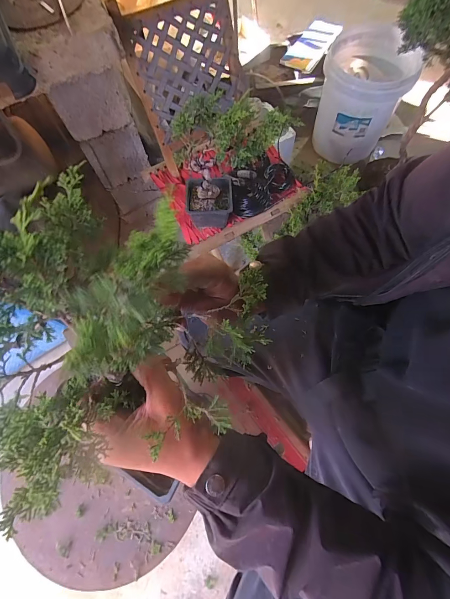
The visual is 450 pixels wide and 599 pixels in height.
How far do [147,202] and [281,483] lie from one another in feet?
3.34

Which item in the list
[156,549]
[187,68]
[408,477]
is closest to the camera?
[408,477]

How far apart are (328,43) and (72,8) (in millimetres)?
1053

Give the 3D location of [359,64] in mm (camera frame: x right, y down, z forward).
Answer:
(524, -912, 1144)

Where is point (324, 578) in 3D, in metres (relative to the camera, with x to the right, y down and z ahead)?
(0.076, 0.213, 0.224)

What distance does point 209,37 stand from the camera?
2.238 ft

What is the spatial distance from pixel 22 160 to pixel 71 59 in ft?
2.05

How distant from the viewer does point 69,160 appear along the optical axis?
1.33 metres

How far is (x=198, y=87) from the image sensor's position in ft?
2.34

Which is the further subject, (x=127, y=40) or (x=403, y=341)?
(x=127, y=40)

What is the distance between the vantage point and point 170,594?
0.76m

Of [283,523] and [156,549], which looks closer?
[283,523]

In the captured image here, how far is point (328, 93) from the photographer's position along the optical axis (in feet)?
3.39

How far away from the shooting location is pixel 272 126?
0.63m

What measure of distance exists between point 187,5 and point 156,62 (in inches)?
4.92

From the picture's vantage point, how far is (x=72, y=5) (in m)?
0.58

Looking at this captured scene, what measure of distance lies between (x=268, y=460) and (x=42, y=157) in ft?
4.22

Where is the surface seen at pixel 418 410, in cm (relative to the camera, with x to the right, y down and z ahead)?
(18.3, 10.5, 27.8)

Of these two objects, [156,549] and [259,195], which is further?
[259,195]

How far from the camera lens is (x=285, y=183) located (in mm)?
806

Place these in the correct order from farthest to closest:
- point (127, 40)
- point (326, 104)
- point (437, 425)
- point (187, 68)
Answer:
point (326, 104) > point (187, 68) > point (127, 40) > point (437, 425)

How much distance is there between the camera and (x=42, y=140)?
1.11 metres

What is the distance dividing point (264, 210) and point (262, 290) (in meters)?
0.54
